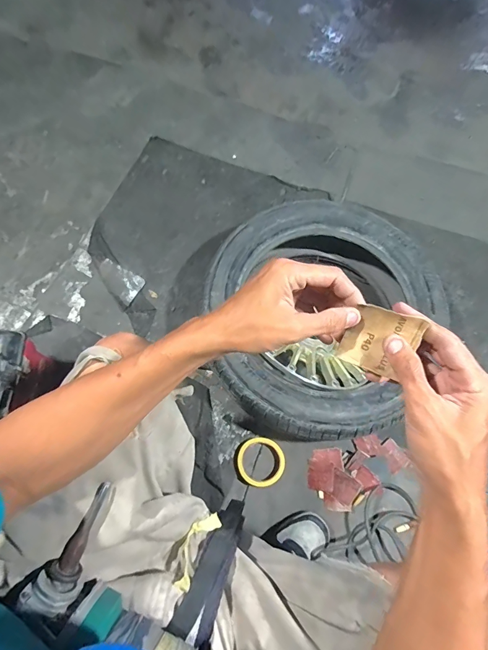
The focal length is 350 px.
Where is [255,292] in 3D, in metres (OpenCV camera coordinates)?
(0.010, -0.028, 0.296)

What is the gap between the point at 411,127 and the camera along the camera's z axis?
1.13m

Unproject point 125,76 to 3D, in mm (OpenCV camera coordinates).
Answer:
(-381, -800, 1121)

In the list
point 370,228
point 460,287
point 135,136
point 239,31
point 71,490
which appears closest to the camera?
point 71,490

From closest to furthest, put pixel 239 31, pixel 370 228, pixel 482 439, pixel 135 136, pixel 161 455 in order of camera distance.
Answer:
1. pixel 482 439
2. pixel 161 455
3. pixel 370 228
4. pixel 135 136
5. pixel 239 31

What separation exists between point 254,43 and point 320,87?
11.67 inches

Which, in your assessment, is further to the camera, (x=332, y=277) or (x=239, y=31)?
(x=239, y=31)

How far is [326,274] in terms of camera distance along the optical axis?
11.76 inches

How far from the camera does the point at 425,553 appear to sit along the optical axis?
0.27m

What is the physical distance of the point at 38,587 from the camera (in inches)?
12.92

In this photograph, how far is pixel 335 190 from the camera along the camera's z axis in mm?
1008

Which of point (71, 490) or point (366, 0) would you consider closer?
point (71, 490)

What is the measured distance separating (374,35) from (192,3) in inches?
26.82

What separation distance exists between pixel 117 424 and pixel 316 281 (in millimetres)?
217

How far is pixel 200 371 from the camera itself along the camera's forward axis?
796mm

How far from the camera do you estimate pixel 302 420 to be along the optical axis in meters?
0.62

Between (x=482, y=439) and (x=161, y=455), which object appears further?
(x=161, y=455)

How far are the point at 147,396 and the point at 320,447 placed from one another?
548 mm

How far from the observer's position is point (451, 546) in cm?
25.8

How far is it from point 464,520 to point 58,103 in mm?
1399

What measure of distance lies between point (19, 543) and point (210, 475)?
0.41 m

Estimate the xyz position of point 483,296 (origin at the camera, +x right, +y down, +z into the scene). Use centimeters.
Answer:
(61.4, -7.2, 89.2)

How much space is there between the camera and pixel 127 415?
0.31 metres
